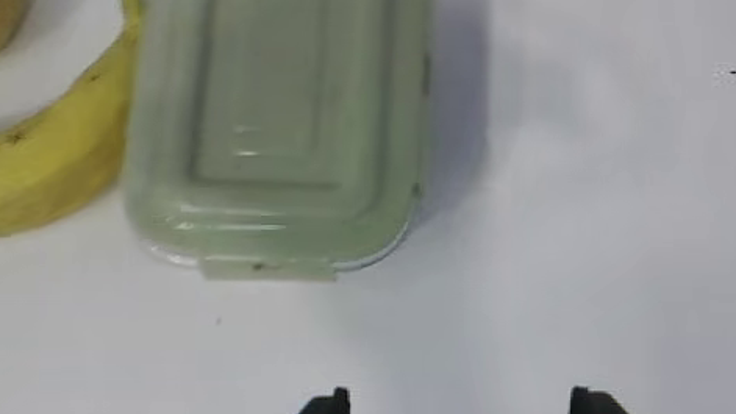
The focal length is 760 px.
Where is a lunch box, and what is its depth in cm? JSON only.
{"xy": [280, 102], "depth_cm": 26.6}
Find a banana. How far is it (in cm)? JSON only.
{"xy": [47, 149], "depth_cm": 29.1}
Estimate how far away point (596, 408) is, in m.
0.11
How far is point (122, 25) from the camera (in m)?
0.35
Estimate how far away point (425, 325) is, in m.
0.32
